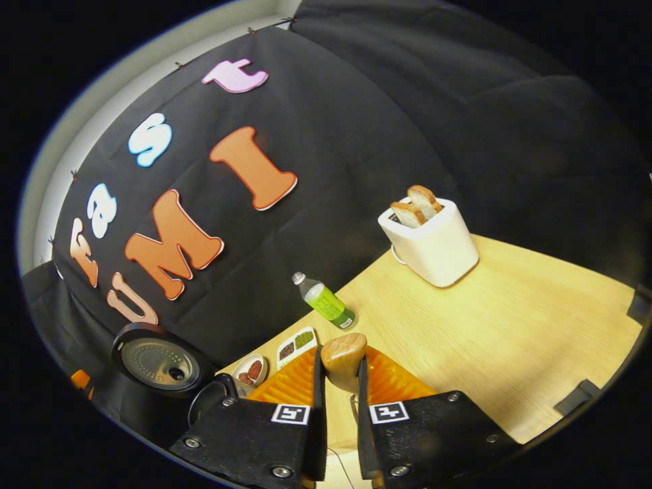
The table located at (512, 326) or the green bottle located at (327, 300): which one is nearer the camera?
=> The table.
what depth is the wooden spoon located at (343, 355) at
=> ~106 mm.
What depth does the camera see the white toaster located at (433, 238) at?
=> ~312 mm.
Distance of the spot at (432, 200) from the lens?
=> ~331 mm.
